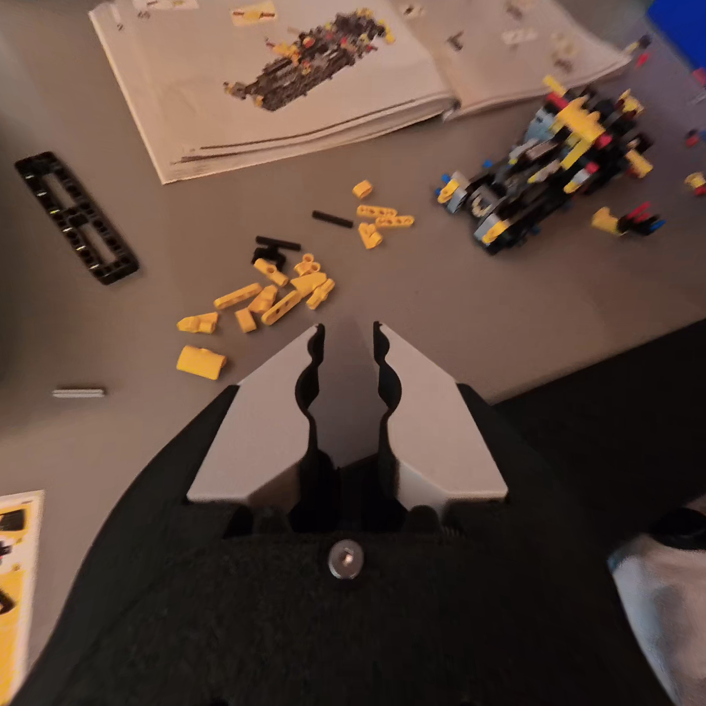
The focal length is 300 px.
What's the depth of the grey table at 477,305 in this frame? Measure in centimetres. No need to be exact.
It's roughly 23 centimetres from the lens.
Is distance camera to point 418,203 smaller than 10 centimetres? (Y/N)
N
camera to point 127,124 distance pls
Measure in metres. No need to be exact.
The camera is 0.22 metres from point 127,124.
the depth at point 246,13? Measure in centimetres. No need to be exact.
It's 27 centimetres away.
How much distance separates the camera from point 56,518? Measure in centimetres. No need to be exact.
Somewhere near 15 centimetres.
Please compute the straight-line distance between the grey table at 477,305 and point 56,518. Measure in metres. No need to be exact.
About 0.28 metres.
